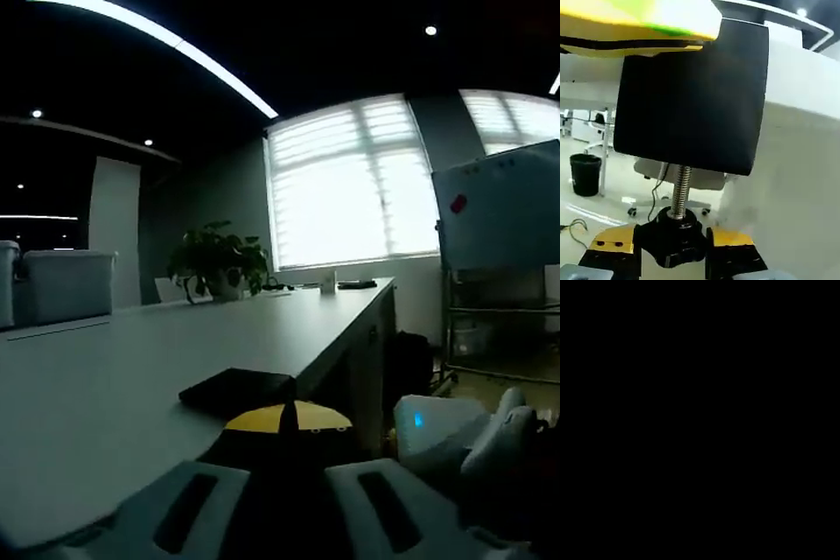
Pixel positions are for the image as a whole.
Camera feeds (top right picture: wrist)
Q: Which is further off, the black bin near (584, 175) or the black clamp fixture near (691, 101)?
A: the black bin
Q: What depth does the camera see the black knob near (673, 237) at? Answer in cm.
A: 9.1 cm
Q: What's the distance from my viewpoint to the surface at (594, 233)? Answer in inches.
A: 32.4 in
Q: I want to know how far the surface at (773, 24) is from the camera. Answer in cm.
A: 267.8 cm
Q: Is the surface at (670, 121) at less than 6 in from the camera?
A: yes
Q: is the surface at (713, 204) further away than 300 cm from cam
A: no
